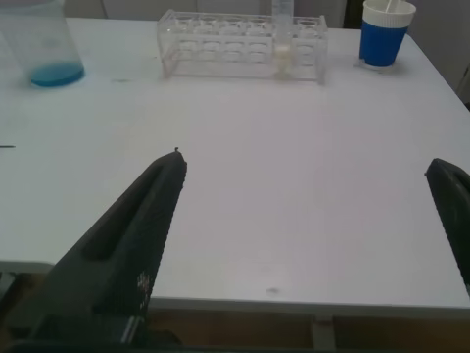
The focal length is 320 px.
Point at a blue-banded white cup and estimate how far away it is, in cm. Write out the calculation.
Position in the image: (385, 25)
Endpoints: (361, 32), (404, 36)
Apparent size = √((404 - 361)² + (36 - 32)²) = 43 px
Physical size ≈ 6.4 cm
Distance = focal length × physical size / apparent size = 320 × 6.4 / 43 = 47.6 cm
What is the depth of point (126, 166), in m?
0.333
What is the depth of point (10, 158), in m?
0.336
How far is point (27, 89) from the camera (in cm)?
43.7
